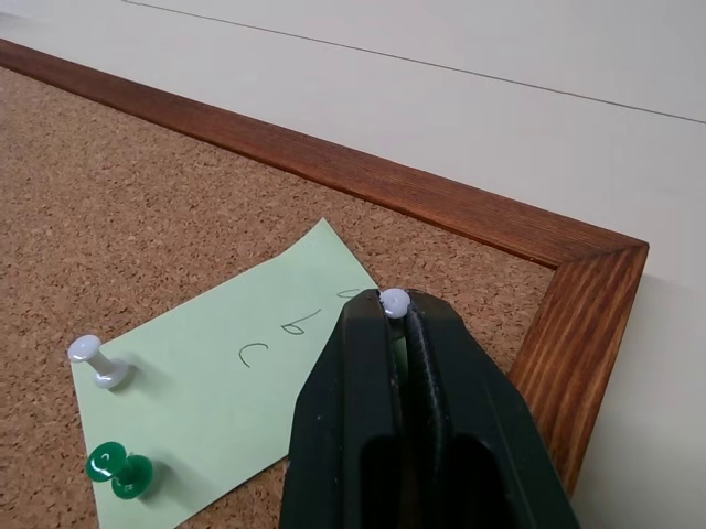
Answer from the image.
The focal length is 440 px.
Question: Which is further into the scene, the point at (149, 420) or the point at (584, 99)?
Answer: the point at (584, 99)

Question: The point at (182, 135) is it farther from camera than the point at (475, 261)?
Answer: yes

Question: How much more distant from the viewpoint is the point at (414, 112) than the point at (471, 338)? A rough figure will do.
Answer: approximately 4 inches

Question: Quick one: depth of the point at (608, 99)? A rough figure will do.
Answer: approximately 7 inches

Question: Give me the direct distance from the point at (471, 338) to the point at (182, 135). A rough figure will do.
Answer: approximately 6 inches

